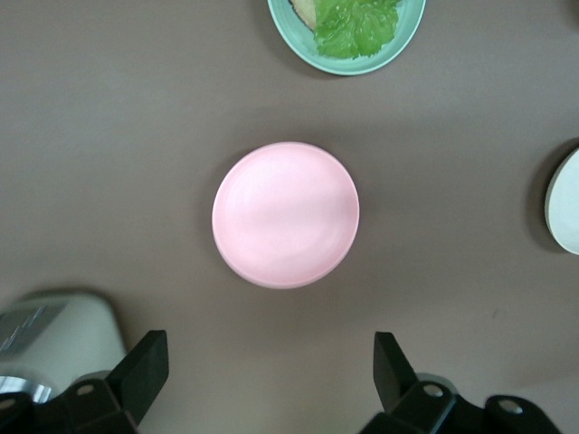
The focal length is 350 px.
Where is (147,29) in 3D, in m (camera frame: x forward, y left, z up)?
(0.407, 0.169, 0.224)

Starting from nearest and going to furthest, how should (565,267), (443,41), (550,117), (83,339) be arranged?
(83,339) < (443,41) < (550,117) < (565,267)

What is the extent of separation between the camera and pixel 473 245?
563mm

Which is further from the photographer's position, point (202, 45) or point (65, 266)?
point (65, 266)

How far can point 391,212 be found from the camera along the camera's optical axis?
1.717ft

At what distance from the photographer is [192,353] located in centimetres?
52.4

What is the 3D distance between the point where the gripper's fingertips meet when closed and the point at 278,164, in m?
0.333

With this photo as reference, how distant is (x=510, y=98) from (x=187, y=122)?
46.1 centimetres

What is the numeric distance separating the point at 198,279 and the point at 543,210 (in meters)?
0.558

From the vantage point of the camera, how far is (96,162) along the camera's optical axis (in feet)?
1.421

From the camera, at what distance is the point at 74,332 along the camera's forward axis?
1.299 ft

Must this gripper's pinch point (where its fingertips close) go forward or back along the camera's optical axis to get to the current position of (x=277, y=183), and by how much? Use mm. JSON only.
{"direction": "forward", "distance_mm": 311}

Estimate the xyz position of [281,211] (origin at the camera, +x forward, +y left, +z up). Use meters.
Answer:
(0.487, 0.015, 0.014)

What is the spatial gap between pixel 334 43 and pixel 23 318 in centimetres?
49.2

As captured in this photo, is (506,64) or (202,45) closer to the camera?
(202,45)

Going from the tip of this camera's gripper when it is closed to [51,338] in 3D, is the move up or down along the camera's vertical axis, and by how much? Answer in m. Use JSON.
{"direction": "down", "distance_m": 0.062}

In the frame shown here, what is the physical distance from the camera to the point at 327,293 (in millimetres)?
539

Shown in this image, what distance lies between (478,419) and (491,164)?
0.521 meters

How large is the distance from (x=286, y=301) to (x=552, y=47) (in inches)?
21.03

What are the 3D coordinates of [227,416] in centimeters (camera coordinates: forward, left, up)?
(56.3, 10.5, -31.6)

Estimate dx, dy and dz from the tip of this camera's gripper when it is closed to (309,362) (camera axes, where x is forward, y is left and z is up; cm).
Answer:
(40.0, -3.9, -16.6)

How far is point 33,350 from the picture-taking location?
1.134ft

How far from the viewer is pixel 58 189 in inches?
17.06

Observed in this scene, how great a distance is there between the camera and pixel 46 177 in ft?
1.403

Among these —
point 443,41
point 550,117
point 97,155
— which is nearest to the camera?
point 97,155

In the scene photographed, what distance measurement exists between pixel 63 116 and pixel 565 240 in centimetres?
75.2
